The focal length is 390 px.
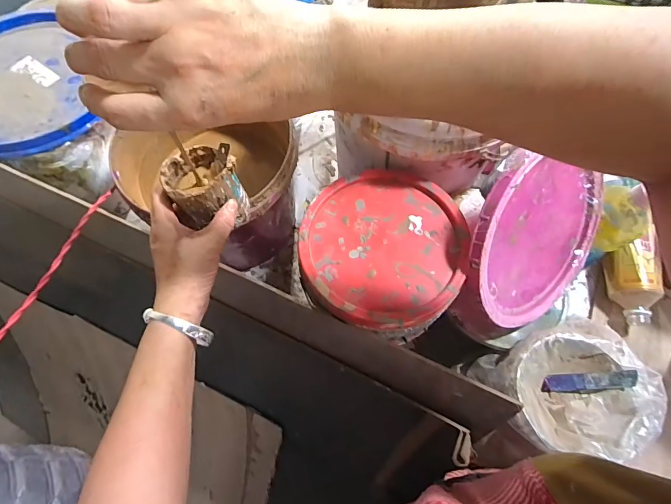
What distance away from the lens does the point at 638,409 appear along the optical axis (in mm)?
410

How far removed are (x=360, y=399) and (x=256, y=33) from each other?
0.44m

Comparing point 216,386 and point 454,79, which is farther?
point 216,386

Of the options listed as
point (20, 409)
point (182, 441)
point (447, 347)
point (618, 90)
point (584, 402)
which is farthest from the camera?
point (20, 409)

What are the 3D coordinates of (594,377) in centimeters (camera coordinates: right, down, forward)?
(29.4, 14.2, 43.8)

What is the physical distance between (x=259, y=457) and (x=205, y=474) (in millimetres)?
285

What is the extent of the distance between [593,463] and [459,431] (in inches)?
7.37

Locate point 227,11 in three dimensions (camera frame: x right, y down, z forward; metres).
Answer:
(-0.053, -0.119, 0.191)

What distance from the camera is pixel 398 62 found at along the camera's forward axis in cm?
19.5

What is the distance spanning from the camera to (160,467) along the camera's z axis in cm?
28.7

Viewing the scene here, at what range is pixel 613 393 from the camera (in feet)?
1.41

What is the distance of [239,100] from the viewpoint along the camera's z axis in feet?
0.68

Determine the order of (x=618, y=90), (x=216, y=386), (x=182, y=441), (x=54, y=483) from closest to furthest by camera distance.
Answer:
1. (x=618, y=90)
2. (x=182, y=441)
3. (x=54, y=483)
4. (x=216, y=386)

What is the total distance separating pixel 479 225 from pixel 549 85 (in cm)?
21.2

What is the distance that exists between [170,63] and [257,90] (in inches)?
1.70

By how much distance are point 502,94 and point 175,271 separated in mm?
286

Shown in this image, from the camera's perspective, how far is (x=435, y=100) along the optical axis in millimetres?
203

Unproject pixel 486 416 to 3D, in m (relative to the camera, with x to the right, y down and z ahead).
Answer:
(0.170, 0.184, 0.433)

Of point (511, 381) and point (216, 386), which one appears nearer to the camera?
point (511, 381)

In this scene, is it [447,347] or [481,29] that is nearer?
[481,29]

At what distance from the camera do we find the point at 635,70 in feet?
0.57

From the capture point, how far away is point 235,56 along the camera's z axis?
0.20m

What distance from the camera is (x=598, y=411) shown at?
0.43 metres
